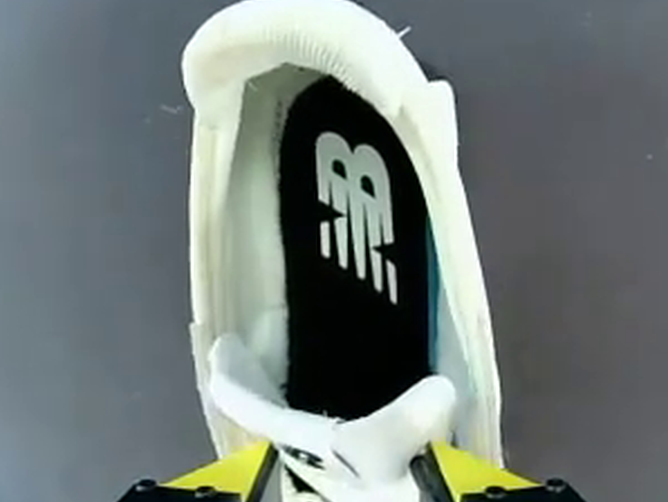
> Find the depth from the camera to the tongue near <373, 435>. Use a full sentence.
The estimated depth of the tongue near <373, 435> from the camera is 4.3 inches.
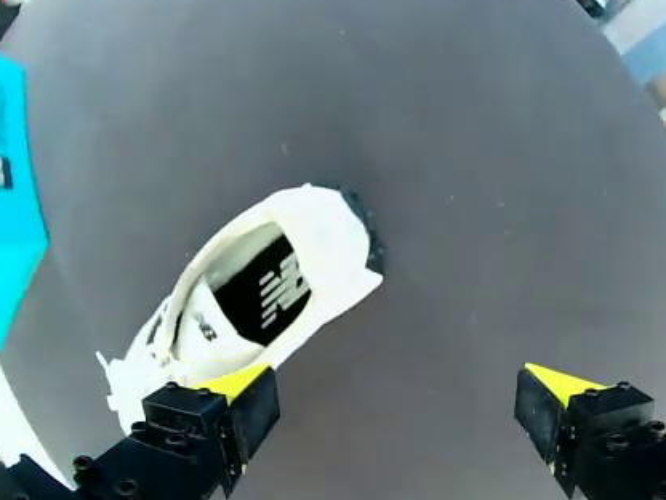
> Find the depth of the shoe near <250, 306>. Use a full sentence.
The estimated depth of the shoe near <250, 306> from the camera is 9.0 inches.
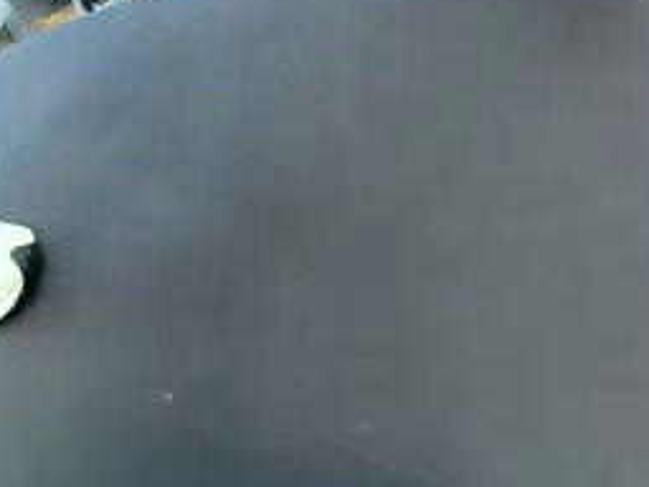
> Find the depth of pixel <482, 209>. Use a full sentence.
The estimated depth of pixel <482, 209> from the camera is 17.4 inches.
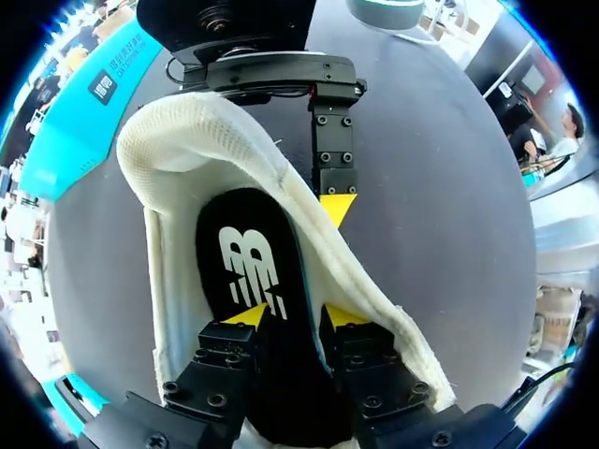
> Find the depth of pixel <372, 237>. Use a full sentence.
The estimated depth of pixel <372, 237> from the camera is 5.7 inches.
